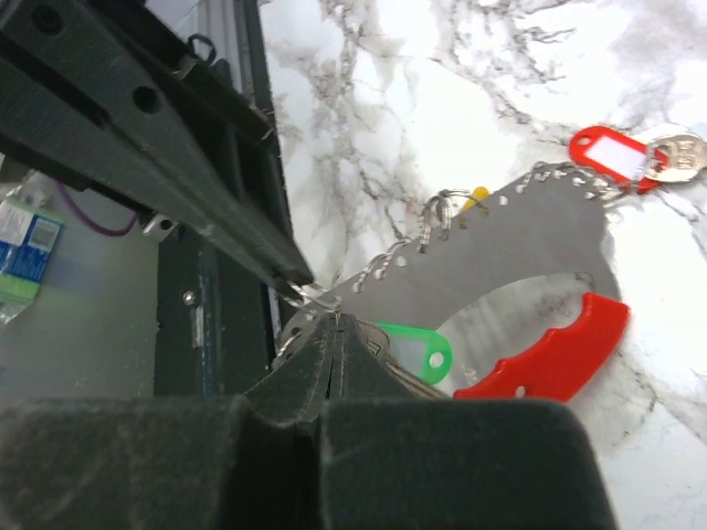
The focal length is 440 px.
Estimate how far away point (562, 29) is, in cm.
25.0
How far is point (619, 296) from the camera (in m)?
0.18
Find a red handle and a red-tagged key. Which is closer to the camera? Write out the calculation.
Red handle: pixel (558, 364), depth ≈ 17.3 cm
Red-tagged key: pixel (600, 148), depth ≈ 21.3 cm
Compare the depths: 17.3 < 21.3
Closer: red handle
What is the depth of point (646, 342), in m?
0.17
